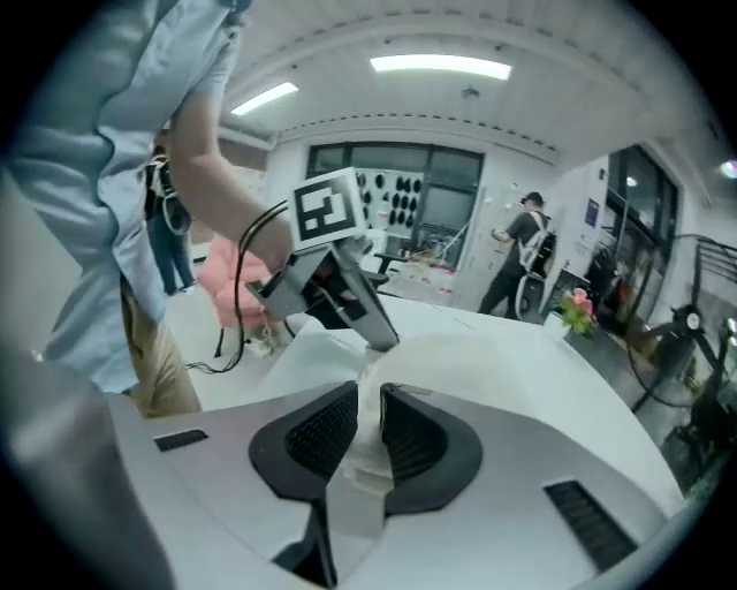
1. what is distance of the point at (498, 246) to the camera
About 203cm
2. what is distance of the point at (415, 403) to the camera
About 8cm
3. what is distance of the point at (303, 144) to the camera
About 275cm
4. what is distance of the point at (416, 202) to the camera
About 284cm
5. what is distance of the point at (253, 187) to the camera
About 300cm
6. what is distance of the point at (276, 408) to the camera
About 7cm
